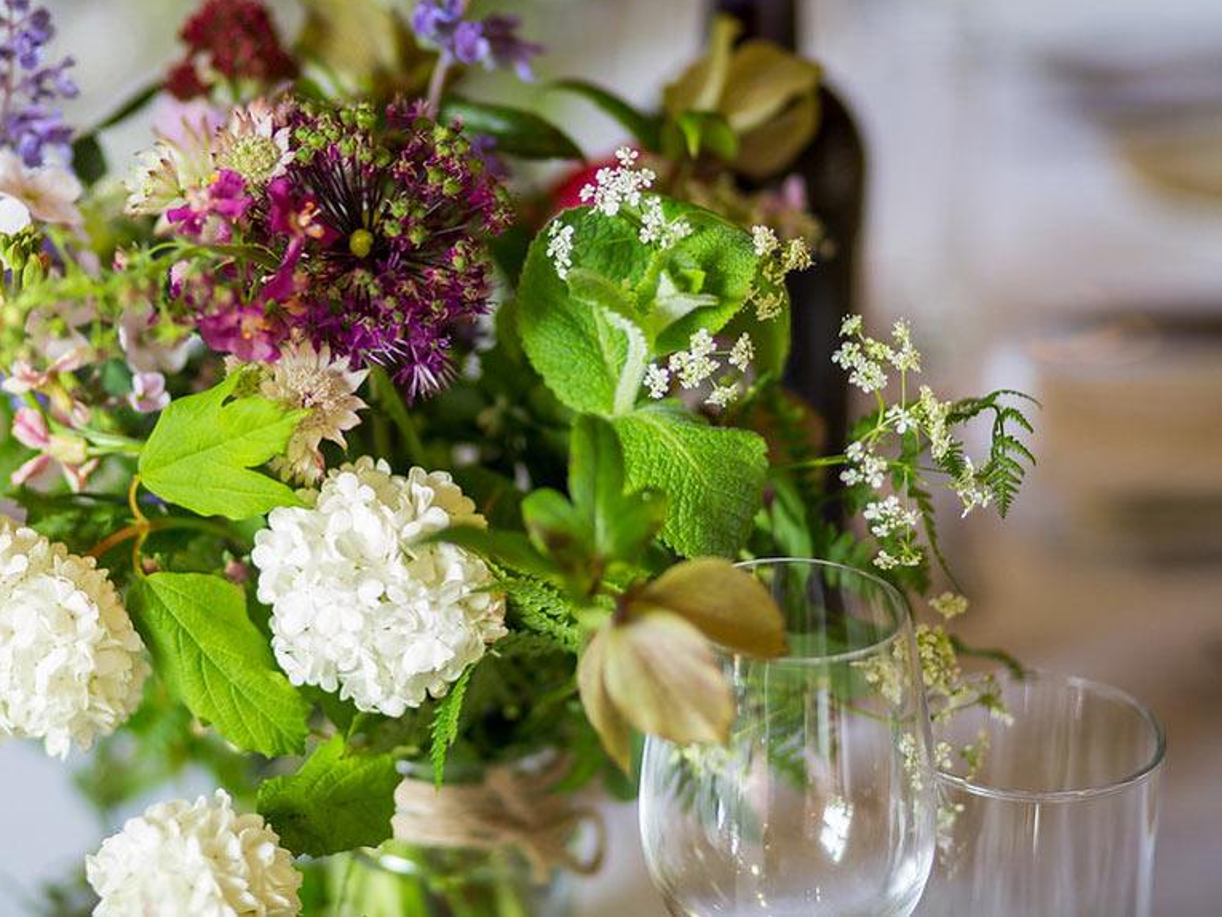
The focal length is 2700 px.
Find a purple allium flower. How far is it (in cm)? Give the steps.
Position in the image: (384, 237)
Opposite edges: (365, 106), (414, 396)
Span in pixels = √((414 − 365)² + (396 − 106)²) = 294 px
Physical span ≈ 6.4 cm
Distance = focal length × physical span ÷ span in pixels = 2700 × 6.4 ÷ 294 = 58.8 cm
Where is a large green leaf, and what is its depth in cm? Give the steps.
Position in the image: (626, 301)
Opposite edges: (526, 353), (748, 235)
Span in pixels = √((748 − 526)² + (353 − 235)²) = 251 px
Physical span ≈ 5.5 cm
Distance = focal length × physical span ÷ span in pixels = 2700 × 5.5 ÷ 251 = 59.2 cm
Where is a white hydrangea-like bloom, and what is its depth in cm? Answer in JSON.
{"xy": [11, 633], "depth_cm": 58.1}
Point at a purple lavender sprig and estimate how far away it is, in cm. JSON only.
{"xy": [23, 72], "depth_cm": 66.5}
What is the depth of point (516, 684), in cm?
68.2
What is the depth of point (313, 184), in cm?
59.0
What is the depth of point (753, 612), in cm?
54.3
